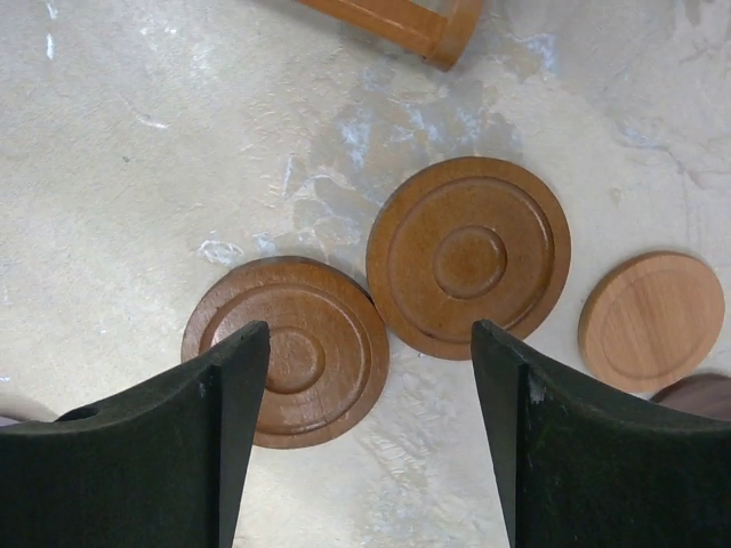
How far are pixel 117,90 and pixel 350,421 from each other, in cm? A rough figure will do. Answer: 20 centimetres
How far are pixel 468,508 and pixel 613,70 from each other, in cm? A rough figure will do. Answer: 27 centimetres
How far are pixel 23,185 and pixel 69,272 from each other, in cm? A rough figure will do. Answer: 4 centimetres
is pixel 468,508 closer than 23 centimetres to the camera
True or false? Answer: false
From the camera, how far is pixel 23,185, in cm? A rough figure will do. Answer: 21 centimetres
